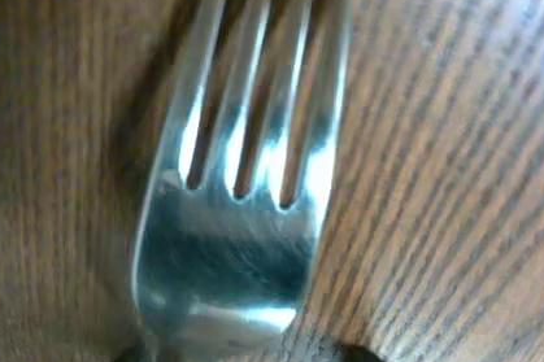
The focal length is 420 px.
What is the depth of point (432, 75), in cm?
6.6
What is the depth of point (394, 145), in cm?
7.1
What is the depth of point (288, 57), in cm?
6.4
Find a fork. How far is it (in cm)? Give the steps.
Position in the image: (227, 245)
Opposite edges: (145, 192), (321, 231)
Size in the image = √((321 - 145)² + (231 - 192)²) = 180 px
True size ≈ 3.2 cm
Distance from the camera = focal length × true size / size in the image = 420 × 3.2 / 180 = 7.5 cm
